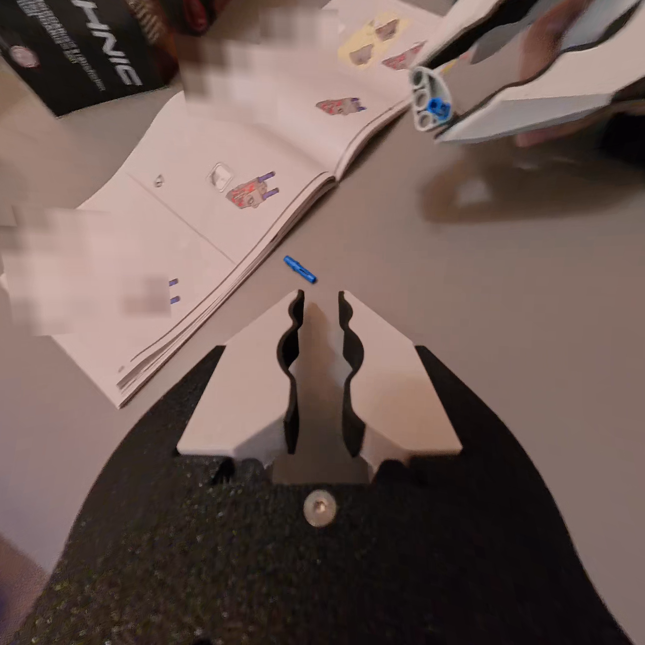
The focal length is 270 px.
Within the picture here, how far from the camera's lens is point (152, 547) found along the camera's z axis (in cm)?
4.5

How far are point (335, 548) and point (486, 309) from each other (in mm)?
158

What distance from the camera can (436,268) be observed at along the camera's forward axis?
170mm

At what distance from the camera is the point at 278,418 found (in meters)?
0.07

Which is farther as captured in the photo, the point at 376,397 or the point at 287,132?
the point at 287,132

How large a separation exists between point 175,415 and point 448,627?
68 millimetres

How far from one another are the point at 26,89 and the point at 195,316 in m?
0.26

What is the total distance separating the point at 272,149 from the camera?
0.594 feet

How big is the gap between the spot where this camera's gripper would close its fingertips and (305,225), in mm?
60

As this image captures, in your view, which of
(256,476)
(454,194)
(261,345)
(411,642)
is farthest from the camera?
(454,194)

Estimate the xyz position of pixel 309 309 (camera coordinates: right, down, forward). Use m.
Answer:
(-0.008, -0.008, 0.165)

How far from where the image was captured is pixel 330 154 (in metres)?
0.18

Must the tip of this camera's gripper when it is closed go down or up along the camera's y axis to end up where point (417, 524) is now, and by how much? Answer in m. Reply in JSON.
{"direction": "down", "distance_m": 0.050}

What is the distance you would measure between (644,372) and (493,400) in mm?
85

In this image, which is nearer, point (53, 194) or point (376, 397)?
point (376, 397)

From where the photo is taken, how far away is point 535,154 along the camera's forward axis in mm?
192

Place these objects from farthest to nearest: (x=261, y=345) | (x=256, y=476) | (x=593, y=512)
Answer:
(x=593, y=512)
(x=261, y=345)
(x=256, y=476)

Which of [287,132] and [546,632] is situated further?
[287,132]

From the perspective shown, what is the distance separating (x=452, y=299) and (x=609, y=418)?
9.9 cm

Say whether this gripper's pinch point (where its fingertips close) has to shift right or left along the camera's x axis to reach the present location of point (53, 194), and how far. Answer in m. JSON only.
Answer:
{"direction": "left", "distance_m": 0.193}

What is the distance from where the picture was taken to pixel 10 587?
130 mm

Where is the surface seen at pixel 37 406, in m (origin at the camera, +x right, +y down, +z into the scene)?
(-0.162, 0.048, 0.153)

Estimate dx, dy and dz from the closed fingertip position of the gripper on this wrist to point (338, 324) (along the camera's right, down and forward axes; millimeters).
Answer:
(9, 16, 10)

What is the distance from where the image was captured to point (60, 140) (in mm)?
208

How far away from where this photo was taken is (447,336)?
158 millimetres

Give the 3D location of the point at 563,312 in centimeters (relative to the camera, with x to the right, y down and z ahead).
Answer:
(14.2, -0.6, 16.0)

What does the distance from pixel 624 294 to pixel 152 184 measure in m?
0.31
